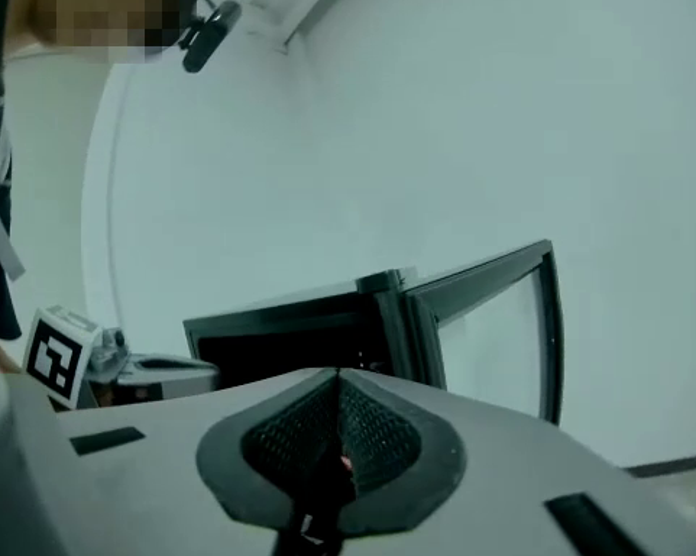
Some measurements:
From where this photo was taken, how far away is the surface at column 313, row 258?
1062 millimeters
Is the surface at column 484, row 168 less than 290 millimeters out from the lens? Answer yes or no.
no
Between the surface at column 141, row 188 and the surface at column 308, row 180, what's closest to the camera?
the surface at column 141, row 188
distance from camera to the surface at column 369, row 264?
989 millimeters
What distance separates the surface at column 288, row 222 from the camera?
985 millimeters
How far is the surface at column 288, row 222 to the surface at column 141, row 188?
628 millimeters
Compute the depth of the surface at column 277, row 123 in camera coordinates.
989 millimeters
Please estimate how far the surface at column 308, row 180 lies from the surface at column 277, row 123.
367 millimeters
